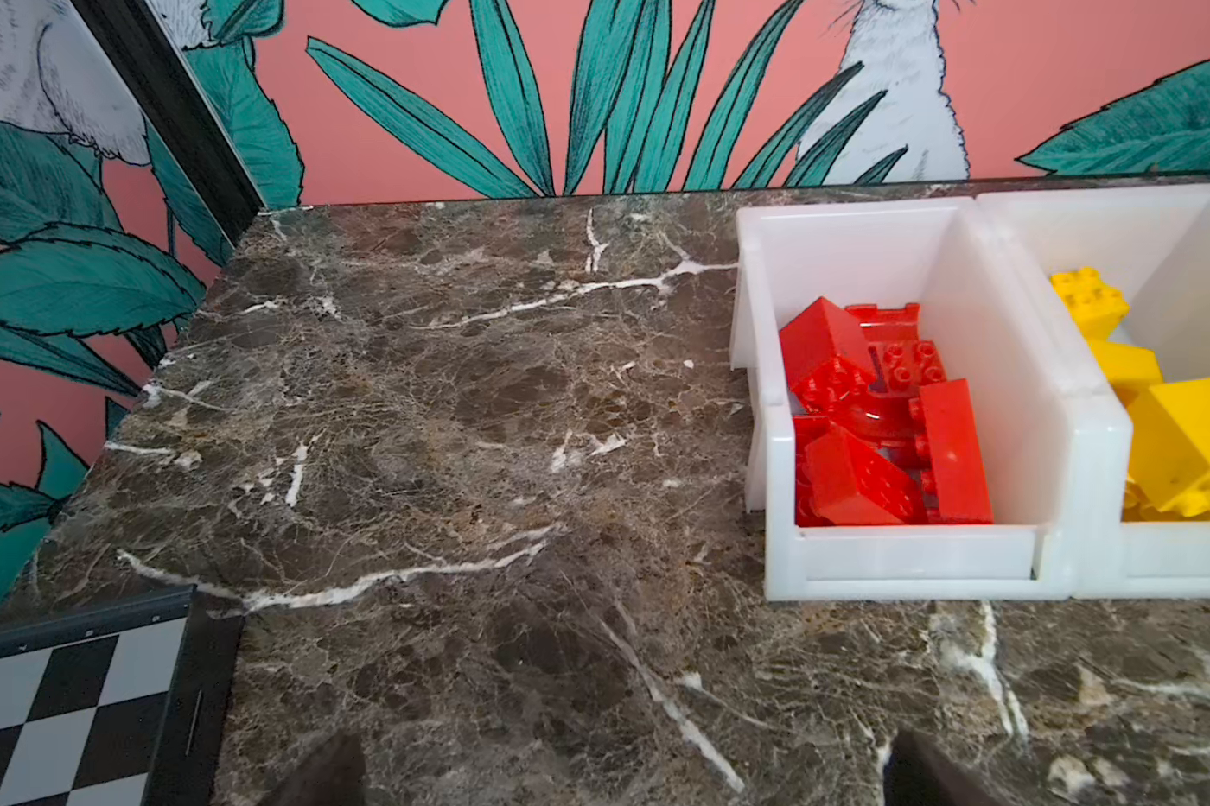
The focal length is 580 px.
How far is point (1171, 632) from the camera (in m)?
0.246
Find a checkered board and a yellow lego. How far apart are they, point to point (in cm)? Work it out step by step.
Checkered board: at (32, 732), depth ~ 22.1 cm
Yellow lego: at (1098, 307), depth ~ 29.9 cm
Gap in the image plane ~ 50.0 cm
Depth gap = 29.9 - 22.1 = 7.8 cm
Straight-line distance = sqrt(gap in the image plane**2 + depth gap**2) = sqrt(50.0**2 + 7.8**2) = 50.6 cm
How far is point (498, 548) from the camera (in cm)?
29.4
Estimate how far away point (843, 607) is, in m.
0.263
